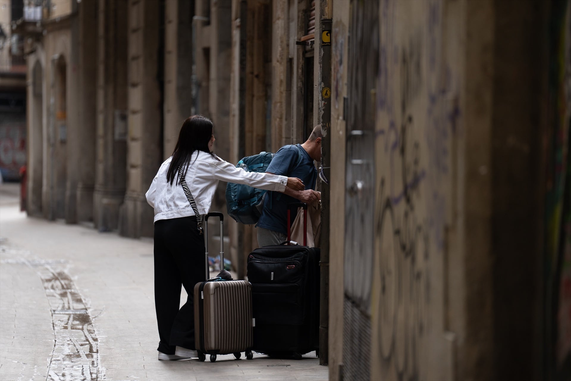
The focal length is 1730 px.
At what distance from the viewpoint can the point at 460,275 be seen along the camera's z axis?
6406 mm

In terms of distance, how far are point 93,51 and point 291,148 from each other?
28168 millimetres

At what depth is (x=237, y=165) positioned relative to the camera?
513 inches

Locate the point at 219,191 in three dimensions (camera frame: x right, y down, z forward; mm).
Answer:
(-959, 15, 25016)

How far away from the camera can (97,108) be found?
39.7 meters

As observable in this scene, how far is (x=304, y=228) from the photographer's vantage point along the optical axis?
12.6 m

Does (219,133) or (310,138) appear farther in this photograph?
(219,133)

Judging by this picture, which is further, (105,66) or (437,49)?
(105,66)

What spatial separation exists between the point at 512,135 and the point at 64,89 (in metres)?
37.9

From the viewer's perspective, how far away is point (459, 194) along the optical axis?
21.0 feet

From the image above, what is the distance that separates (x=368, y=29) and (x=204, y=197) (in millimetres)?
3584

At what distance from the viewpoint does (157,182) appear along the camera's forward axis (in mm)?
12172

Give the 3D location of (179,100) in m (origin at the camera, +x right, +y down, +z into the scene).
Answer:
(-1.87, -1.59, 30.69)

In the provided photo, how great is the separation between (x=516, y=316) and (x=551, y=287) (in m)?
0.21

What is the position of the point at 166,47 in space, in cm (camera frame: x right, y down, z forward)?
(-218, -262, 3178)

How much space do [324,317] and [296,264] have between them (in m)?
0.42

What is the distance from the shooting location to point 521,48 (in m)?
6.51

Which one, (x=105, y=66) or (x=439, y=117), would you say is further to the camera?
(x=105, y=66)

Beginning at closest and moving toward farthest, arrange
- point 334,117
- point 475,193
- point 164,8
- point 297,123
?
point 475,193 → point 334,117 → point 297,123 → point 164,8

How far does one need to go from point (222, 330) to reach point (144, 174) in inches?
858

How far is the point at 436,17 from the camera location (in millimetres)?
6859

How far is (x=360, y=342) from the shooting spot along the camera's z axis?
28.9 ft

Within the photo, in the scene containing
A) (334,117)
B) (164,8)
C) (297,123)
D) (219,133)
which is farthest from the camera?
(164,8)
